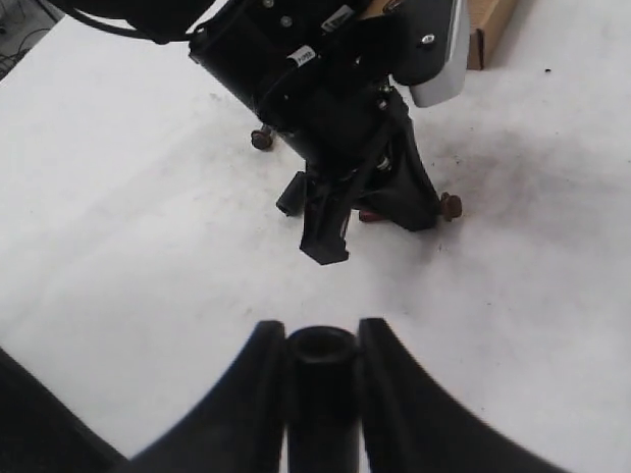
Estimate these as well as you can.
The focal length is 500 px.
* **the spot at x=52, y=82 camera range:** 64 centimetres
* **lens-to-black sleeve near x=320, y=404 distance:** 11 centimetres
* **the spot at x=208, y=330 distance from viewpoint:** 37 centimetres
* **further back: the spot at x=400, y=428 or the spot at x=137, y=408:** the spot at x=137, y=408
